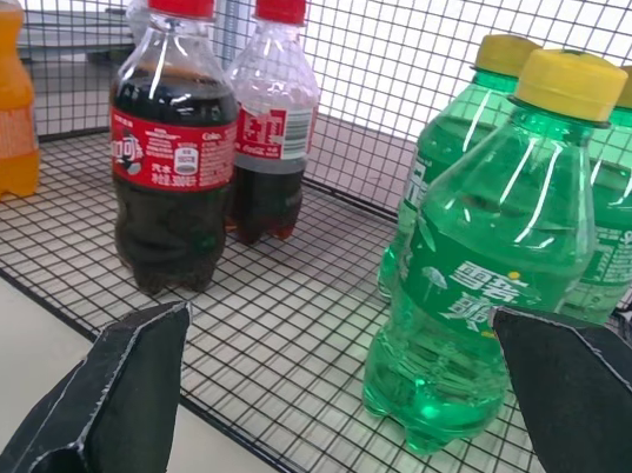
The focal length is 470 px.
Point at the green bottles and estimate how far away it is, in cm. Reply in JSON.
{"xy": [489, 266], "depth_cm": 15.0}
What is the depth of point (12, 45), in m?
0.288
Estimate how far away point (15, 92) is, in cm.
29.5
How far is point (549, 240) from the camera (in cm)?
14.4
